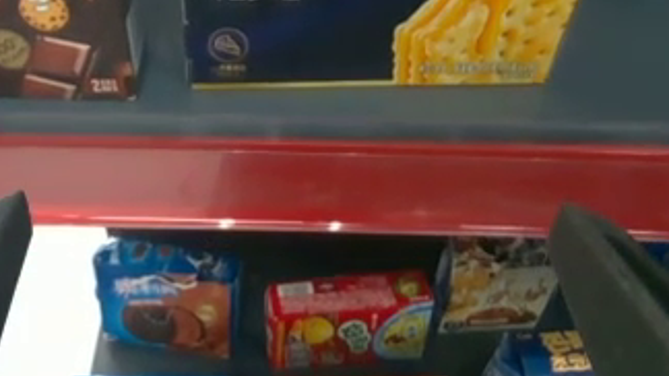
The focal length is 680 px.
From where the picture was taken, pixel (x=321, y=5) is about 28 cm away.
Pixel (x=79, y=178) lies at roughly 29 cm from the camera.
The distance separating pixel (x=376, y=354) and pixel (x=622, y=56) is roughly 38 cm.
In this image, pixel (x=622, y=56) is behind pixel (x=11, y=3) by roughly 8 cm.
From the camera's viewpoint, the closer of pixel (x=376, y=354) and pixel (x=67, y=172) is pixel (x=67, y=172).
